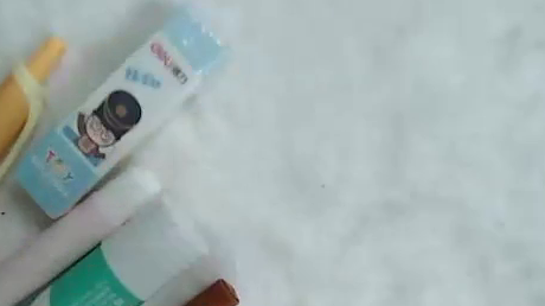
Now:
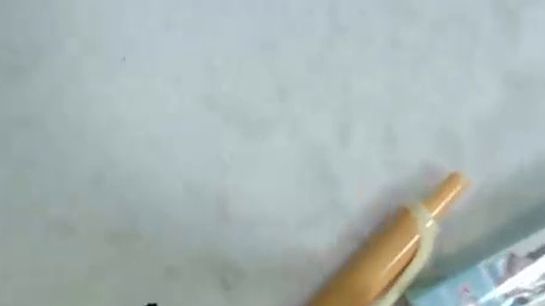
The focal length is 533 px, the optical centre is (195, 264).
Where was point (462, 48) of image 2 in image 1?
out of view
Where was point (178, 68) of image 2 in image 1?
out of view
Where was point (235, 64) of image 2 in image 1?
out of view
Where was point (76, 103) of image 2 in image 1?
out of view
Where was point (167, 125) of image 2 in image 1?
out of view
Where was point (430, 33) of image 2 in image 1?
out of view
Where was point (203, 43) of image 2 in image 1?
out of view
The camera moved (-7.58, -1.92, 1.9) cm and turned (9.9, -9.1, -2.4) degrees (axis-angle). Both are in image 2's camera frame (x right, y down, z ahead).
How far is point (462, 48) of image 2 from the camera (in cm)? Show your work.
In image 1: out of view, so can't triangulate
Depth ≈ 14.2 cm
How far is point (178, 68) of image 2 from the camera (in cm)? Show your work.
In image 1: out of view, so can't triangulate
Depth ≈ 16.1 cm
